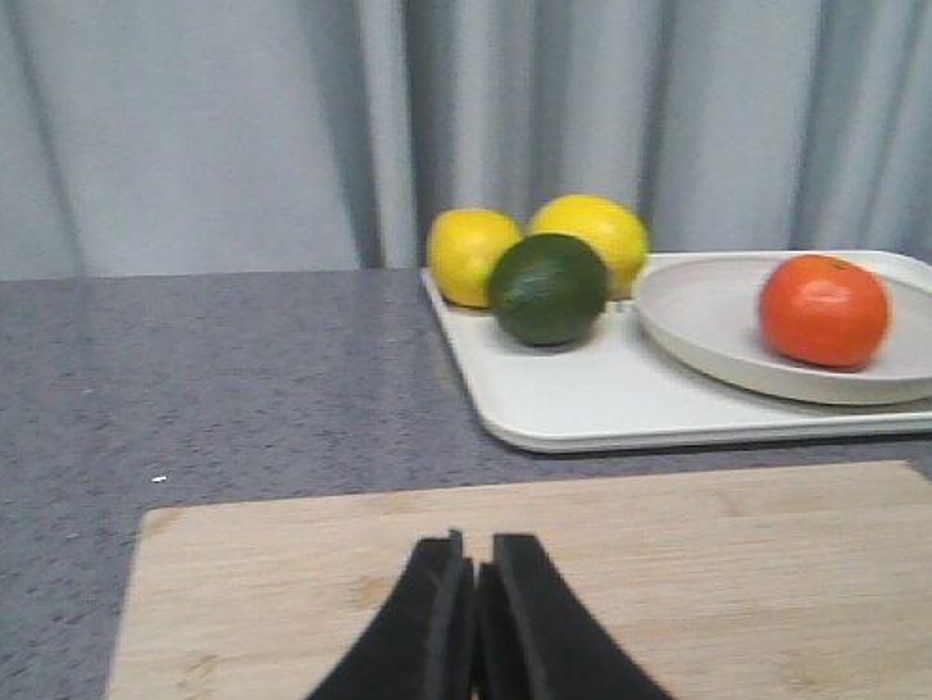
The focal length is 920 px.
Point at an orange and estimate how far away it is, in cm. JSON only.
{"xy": [823, 308], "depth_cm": 50.7}
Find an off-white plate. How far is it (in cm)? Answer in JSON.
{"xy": [697, 308], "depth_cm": 62.4}
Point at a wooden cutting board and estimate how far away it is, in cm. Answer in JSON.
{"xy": [836, 616], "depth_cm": 32.3}
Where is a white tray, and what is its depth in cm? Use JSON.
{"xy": [614, 393], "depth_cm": 50.5}
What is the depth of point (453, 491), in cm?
38.4
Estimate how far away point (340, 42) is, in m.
0.63
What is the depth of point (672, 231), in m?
0.77
